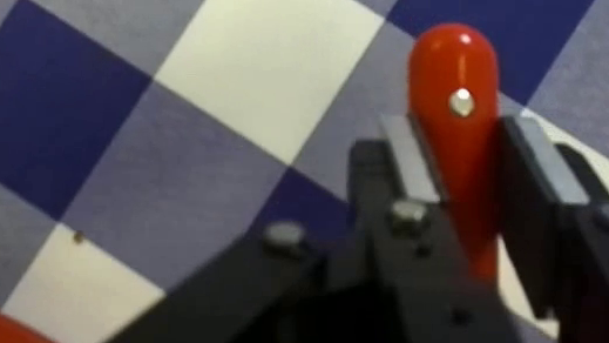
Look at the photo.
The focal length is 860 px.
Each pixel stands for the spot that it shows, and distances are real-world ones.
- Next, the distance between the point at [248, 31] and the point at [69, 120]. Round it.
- About 5 cm
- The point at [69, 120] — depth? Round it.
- About 22 cm
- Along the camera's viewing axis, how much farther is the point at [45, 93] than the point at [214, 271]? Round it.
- About 10 cm
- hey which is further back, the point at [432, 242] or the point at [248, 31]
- The point at [248, 31]
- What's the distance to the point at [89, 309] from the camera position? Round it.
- About 22 cm
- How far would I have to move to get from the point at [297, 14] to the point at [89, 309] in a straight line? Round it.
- About 9 cm
